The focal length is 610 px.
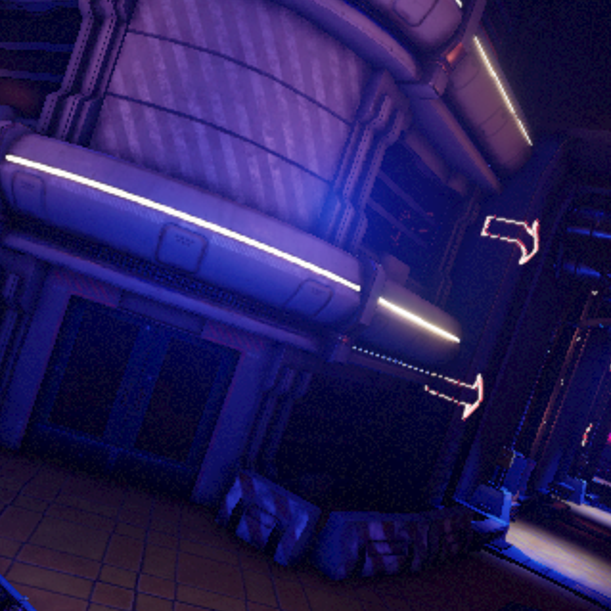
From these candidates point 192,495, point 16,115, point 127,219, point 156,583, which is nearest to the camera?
point 156,583

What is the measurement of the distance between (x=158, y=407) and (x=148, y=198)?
3.52m

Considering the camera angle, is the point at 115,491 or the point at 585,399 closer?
the point at 115,491

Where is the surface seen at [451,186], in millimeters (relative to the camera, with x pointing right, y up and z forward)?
(3199, 2560, 13791)

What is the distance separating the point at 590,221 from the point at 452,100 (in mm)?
7277

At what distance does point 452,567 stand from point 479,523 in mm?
2760

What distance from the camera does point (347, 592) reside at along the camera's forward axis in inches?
333

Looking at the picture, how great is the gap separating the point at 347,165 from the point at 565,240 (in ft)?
32.4

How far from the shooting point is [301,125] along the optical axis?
9.72 m

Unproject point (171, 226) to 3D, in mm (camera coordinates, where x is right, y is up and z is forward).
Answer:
(-1797, 1017, 8259)

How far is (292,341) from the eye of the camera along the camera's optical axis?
374 inches

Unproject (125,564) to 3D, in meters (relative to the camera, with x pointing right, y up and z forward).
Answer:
(-2.14, -3.09, 7.05)

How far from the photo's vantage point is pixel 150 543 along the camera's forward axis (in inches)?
309

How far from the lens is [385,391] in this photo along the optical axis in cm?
1423

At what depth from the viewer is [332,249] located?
9.42m

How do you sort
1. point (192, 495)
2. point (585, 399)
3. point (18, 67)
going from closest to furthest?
point (192, 495)
point (18, 67)
point (585, 399)

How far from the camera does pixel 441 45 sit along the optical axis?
10145mm

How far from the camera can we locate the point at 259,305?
920 cm

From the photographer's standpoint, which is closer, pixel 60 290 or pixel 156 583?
pixel 156 583

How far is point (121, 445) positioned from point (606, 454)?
2265 inches

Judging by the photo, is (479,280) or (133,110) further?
(479,280)

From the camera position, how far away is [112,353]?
979cm

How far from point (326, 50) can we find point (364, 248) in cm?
350
